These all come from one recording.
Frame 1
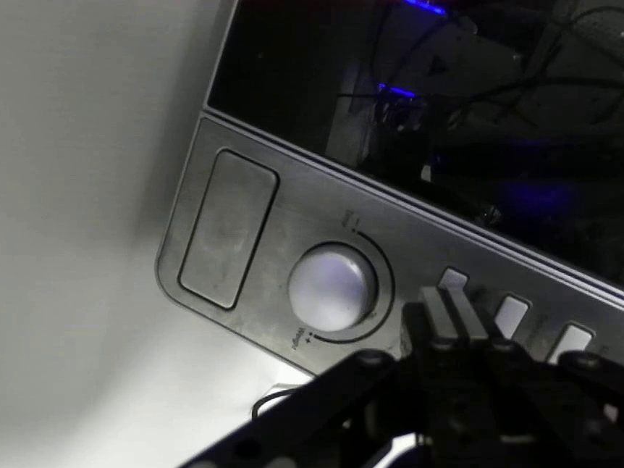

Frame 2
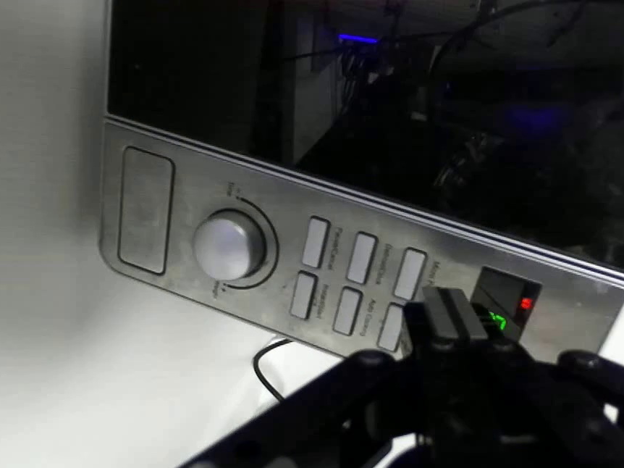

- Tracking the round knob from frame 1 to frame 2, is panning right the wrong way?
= yes
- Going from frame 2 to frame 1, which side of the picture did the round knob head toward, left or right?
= right
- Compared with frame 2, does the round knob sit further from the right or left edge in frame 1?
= left
